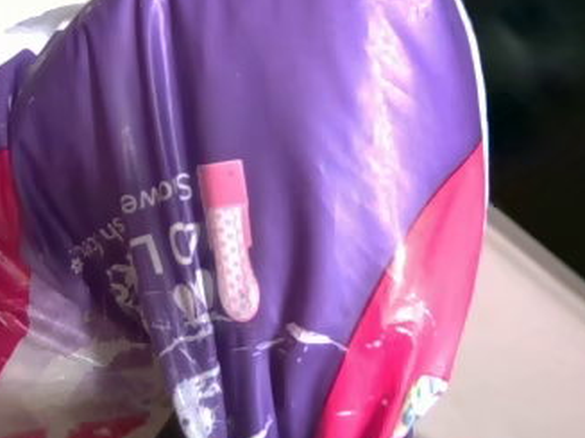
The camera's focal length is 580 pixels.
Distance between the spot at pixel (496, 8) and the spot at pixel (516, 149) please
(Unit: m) About 0.186 m.
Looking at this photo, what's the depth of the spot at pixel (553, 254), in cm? Roughly 82.3 cm from the viewpoint.
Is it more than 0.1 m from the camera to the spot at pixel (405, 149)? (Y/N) N
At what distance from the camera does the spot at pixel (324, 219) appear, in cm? 6.7 cm from the camera.
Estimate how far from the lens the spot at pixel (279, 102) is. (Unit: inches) 2.6 in.
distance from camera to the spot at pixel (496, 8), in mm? Approximately 616 mm.
